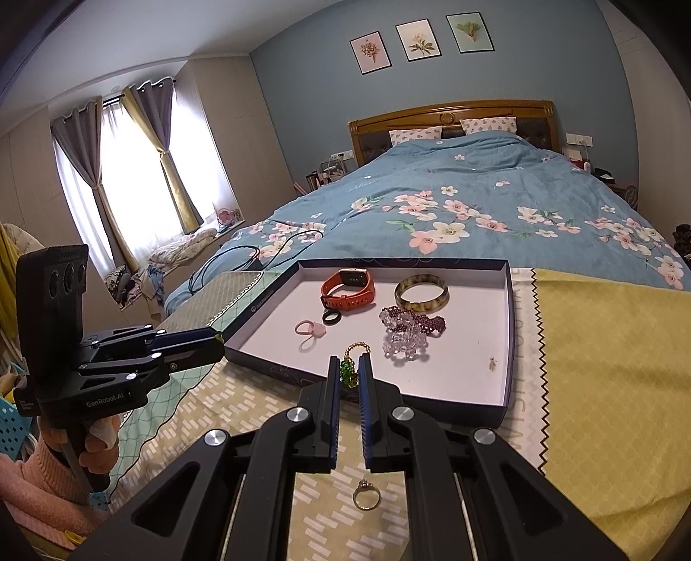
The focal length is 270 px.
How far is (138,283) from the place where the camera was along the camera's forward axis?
1.63 meters

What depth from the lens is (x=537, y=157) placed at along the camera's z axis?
1.16 m

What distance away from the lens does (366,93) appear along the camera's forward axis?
6.118 ft

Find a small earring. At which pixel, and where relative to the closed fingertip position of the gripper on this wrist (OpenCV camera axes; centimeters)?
(492, 363), offset (12.3, 1.8, 6.7)

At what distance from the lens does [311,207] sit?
1.24 m

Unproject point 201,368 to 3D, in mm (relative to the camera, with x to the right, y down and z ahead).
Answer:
(-187, 90, 296)

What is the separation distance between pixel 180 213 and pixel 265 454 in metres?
2.77

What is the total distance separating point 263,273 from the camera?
0.48 meters

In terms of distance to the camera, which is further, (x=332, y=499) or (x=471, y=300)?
(x=471, y=300)

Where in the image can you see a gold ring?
[366,494]

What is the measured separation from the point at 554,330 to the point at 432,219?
47.7 centimetres

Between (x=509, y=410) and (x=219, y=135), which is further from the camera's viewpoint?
(x=219, y=135)

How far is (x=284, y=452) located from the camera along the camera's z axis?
0.205ft

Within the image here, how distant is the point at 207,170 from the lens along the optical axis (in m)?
2.21

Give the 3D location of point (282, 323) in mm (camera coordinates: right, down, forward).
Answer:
(-82, 32, 331)

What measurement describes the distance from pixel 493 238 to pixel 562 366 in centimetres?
40.6

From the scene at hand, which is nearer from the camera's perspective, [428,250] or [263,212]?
[428,250]

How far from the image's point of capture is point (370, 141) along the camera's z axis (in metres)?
2.06

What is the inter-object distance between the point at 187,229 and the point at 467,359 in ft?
8.88
